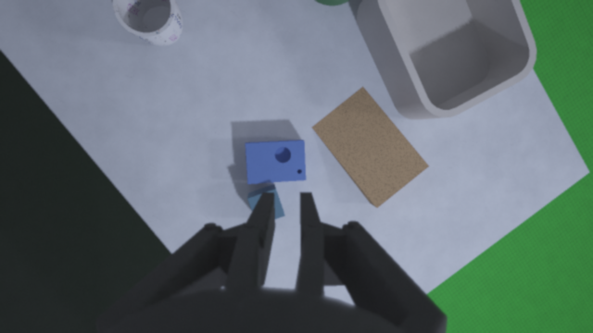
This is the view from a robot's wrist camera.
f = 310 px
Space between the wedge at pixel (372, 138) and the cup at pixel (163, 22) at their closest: 8 in
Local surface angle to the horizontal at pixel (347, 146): 12°
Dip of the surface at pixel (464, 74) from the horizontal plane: 0°
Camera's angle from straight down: 9°
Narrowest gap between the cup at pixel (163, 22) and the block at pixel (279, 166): 6 in
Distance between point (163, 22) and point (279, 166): 9 in
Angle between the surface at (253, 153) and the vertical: 90°
